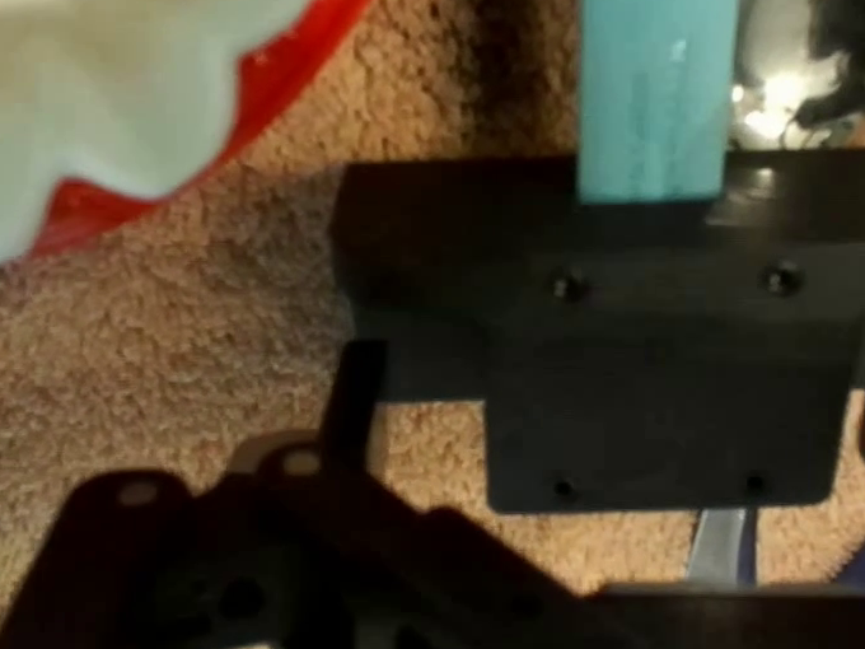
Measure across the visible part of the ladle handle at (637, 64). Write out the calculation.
Actual size ~ 2.2 cm
Edge pixels: (580, 66), (732, 62)
Size in pixels = sqrt((732 - 580)**2 + (66 - 62)**2) = 152 px
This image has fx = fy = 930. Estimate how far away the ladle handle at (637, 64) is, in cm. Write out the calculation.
Distance = focal length * actual size / size in pixels = 930 * 2.2 / 152 = 13.5 cm
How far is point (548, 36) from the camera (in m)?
0.17
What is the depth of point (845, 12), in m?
0.15
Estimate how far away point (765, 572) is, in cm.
21.7
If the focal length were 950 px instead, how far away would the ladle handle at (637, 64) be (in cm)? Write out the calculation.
Distance = focal length * actual size / size in pixels = 950 * 2.2 / 152 = 13.8 cm
